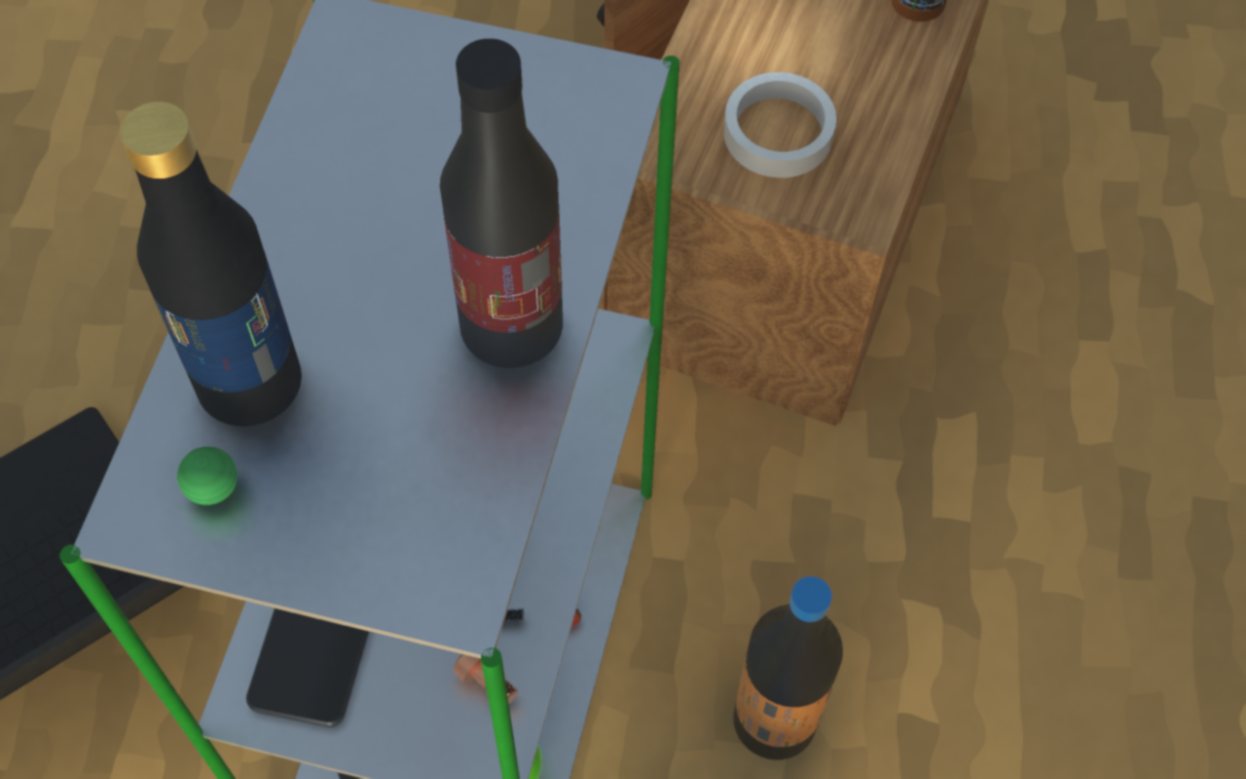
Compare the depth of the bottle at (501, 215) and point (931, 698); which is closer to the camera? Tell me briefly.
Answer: Going with the bottle at (501, 215).
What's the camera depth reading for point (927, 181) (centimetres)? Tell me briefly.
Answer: 176 cm or so.
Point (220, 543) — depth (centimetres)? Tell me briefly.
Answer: About 91 cm from the camera.
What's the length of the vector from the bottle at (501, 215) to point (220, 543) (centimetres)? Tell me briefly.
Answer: Around 24 cm.
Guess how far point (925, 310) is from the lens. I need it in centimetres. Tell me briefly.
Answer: It's about 174 cm away.
